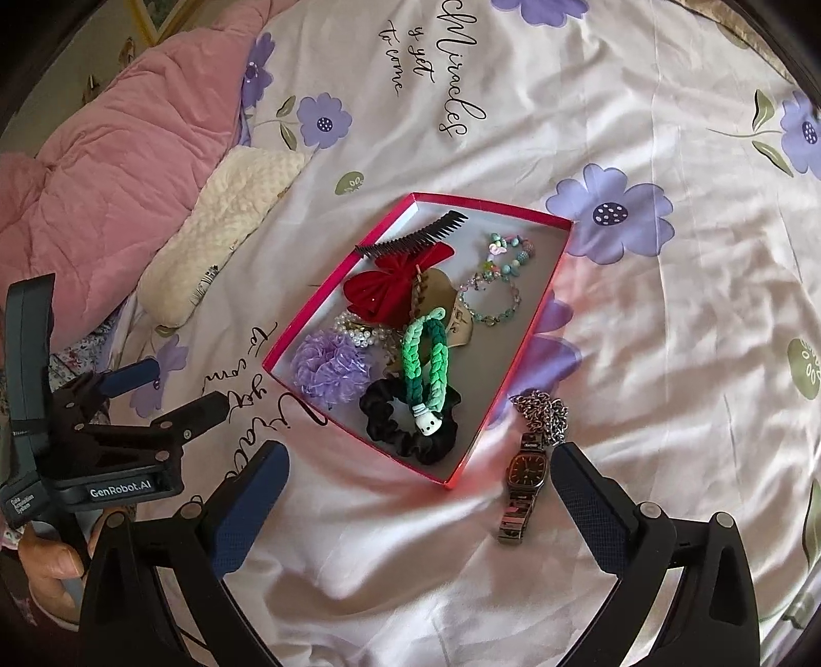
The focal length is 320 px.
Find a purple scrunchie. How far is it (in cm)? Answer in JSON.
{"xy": [332, 371], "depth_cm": 25.3}
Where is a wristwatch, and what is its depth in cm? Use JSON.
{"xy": [528, 466], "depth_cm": 20.4}
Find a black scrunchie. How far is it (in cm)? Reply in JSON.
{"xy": [429, 450], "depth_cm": 21.1}
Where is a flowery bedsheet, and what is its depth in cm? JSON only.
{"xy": [625, 119], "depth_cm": 27.4}
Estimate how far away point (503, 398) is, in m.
0.24
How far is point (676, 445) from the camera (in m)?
0.16
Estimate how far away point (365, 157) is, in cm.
46.9
